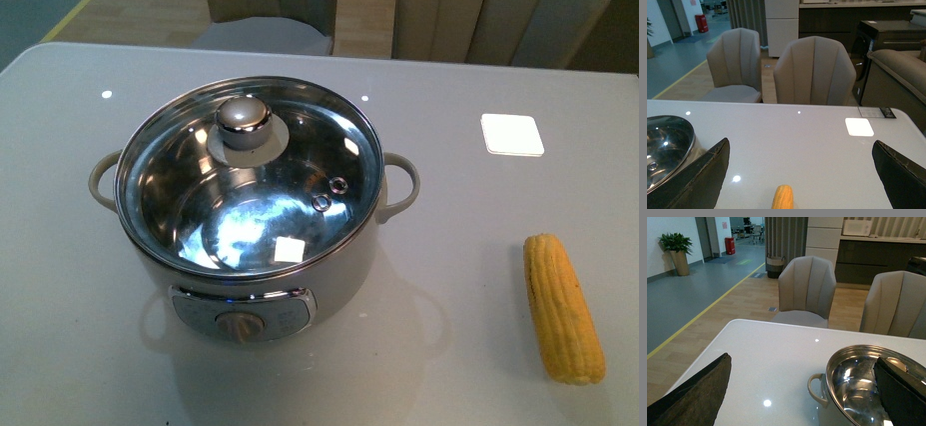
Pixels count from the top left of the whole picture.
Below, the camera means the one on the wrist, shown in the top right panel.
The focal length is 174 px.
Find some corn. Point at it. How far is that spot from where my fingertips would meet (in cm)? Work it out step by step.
Where the fingertips would meet: at (800, 145), depth ≈ 10.0 cm
Corn: at (782, 197), depth ≈ 36.7 cm
Ahead = object depth - fingertip depth = 36.7 - 10.0 = 26.7 cm
Right of the fingertips ≈ -1.6 cm
Down from the fingertips ≈ 17.1 cm
Straight-line distance = sqrt(ahead^2 + right^2 + down^2) = sqrt(26.7^2 + (-1.6)^2 + 17.1^2) = 31.7 cm
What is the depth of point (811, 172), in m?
0.493
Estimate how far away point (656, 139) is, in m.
0.448
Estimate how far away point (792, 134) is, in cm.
63.2
